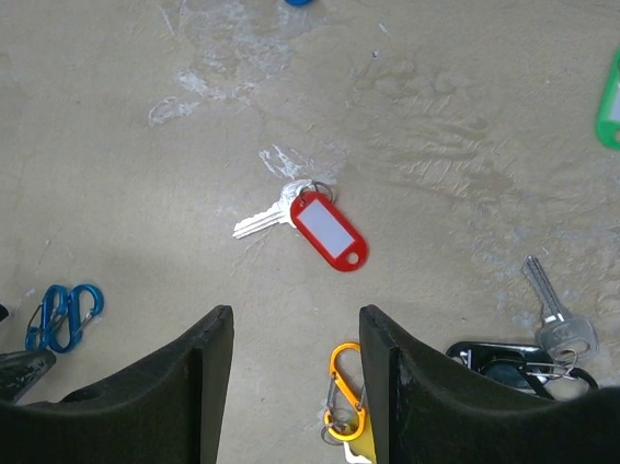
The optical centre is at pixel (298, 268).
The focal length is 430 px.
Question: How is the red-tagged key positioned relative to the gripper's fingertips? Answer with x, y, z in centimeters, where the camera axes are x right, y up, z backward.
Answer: [1.3, 3.9, -7.5]

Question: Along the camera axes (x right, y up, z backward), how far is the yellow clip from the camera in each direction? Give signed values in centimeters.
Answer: [2.1, -6.0, -22.5]

